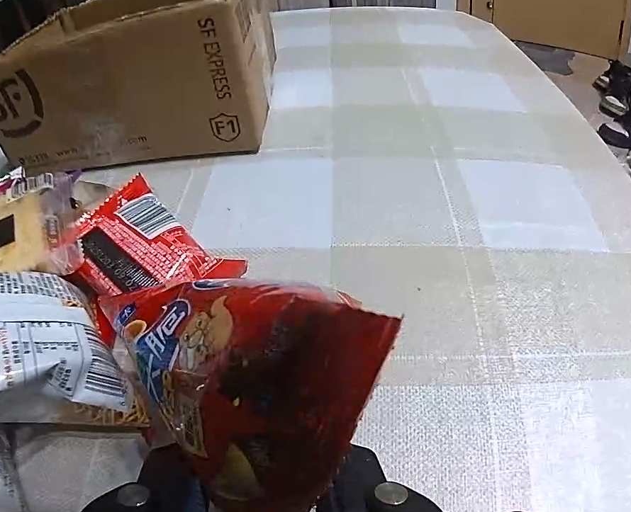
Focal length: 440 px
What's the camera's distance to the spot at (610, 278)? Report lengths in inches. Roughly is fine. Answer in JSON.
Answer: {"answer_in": 7}
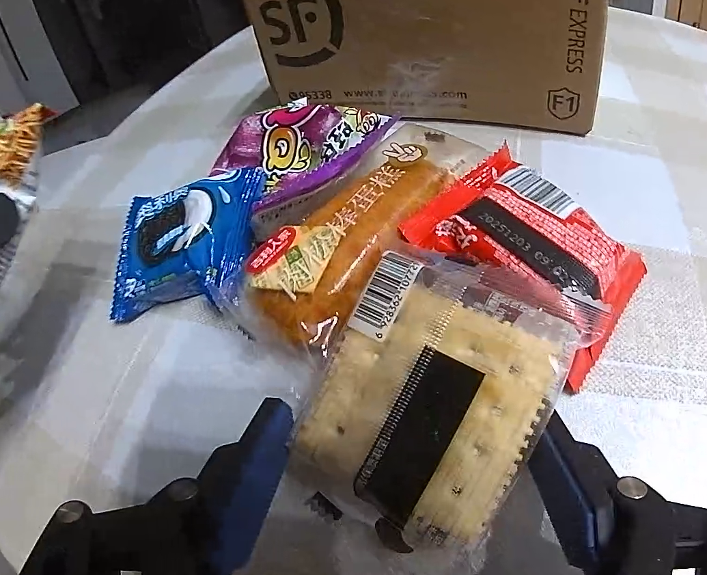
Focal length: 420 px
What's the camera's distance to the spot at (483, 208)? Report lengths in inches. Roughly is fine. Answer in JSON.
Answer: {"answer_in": 5}
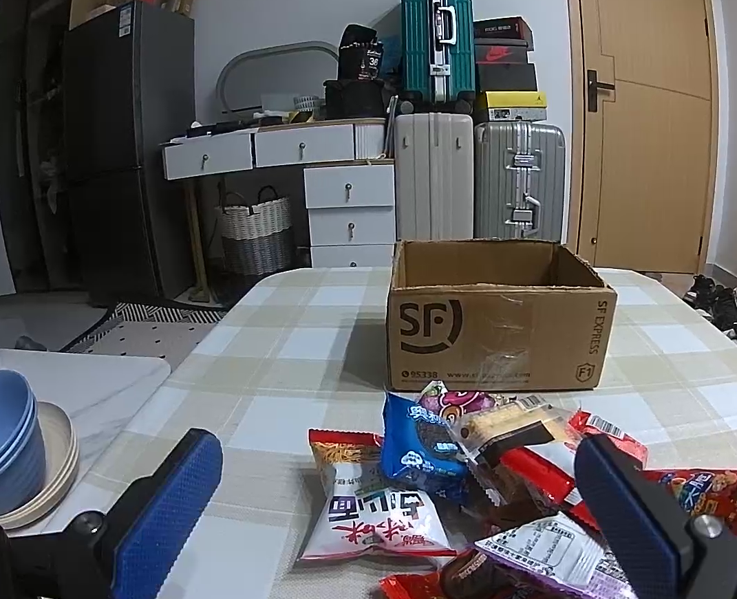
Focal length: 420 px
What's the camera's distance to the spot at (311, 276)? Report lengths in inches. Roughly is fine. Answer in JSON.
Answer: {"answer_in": 29}
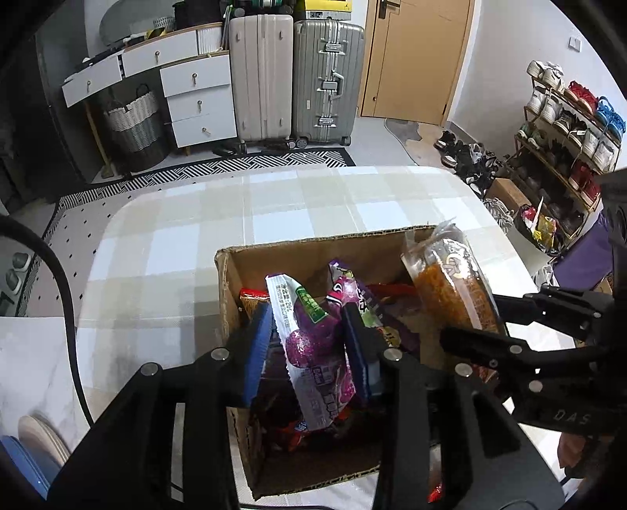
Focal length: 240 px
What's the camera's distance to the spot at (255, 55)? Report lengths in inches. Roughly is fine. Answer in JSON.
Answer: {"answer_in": 34}
